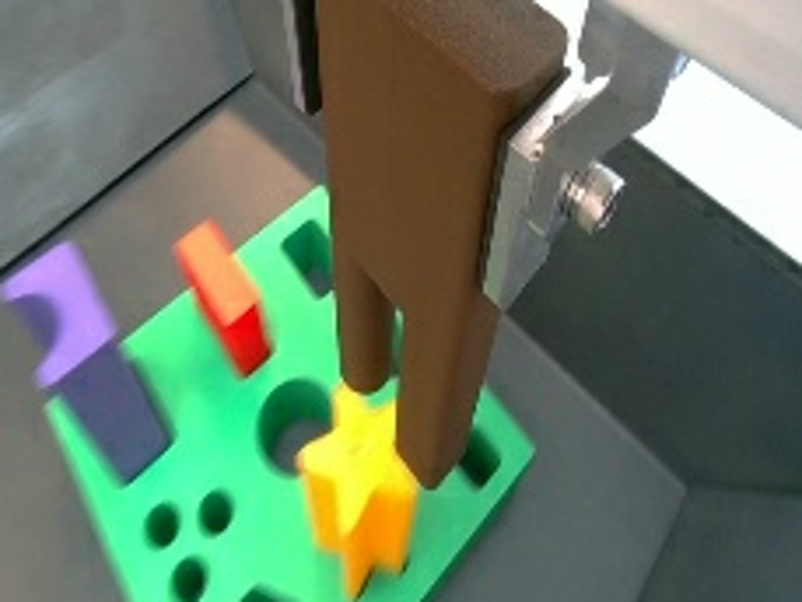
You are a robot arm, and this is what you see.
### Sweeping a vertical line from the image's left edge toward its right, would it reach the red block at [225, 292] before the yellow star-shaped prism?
Yes

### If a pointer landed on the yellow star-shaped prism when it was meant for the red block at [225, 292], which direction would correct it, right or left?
Left

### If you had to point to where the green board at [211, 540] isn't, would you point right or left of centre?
Right

